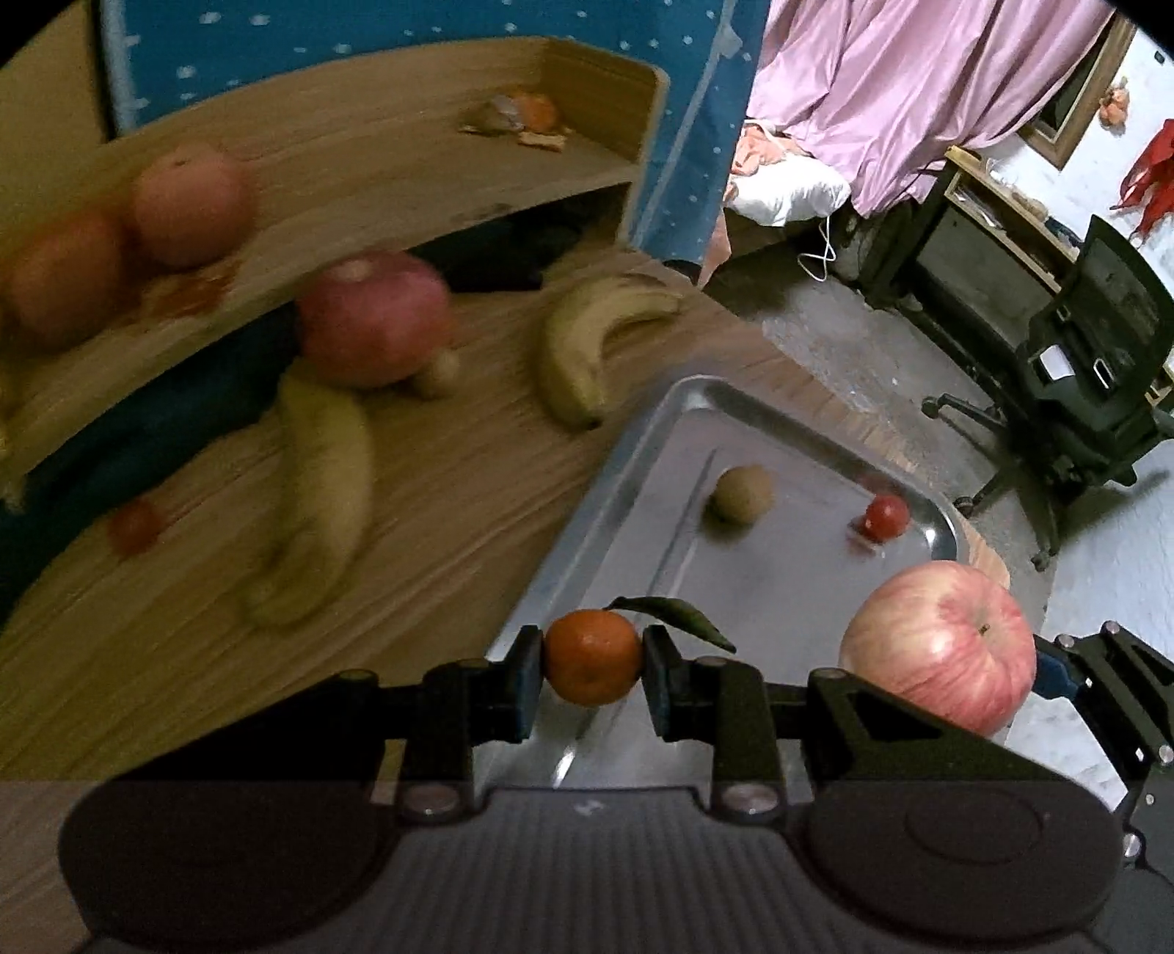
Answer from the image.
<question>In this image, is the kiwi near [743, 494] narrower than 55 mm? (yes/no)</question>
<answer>Yes.</answer>
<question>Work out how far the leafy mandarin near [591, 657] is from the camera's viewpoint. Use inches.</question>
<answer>5.5 in.</answer>
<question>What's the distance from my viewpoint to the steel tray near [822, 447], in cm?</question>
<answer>28.4 cm.</answer>
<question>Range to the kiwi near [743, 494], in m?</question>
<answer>0.240 m.</answer>
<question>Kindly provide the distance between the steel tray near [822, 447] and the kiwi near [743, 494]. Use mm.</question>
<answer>80 mm.</answer>
